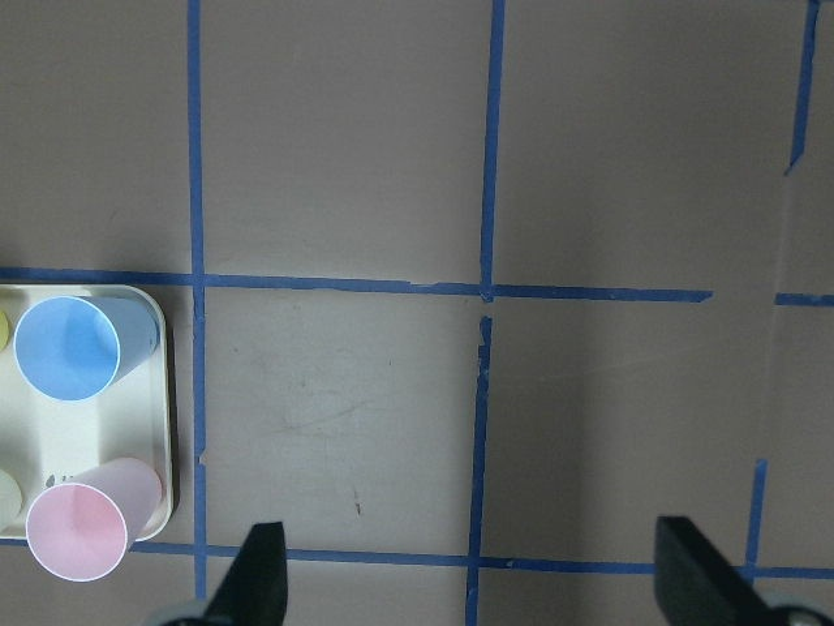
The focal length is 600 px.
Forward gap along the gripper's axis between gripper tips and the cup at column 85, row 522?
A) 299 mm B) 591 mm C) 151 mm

A) 299 mm

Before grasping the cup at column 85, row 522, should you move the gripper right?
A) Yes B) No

B) No

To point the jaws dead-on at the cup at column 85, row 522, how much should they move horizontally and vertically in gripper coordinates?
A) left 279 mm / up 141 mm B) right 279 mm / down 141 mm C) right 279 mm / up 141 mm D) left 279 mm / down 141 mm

D) left 279 mm / down 141 mm

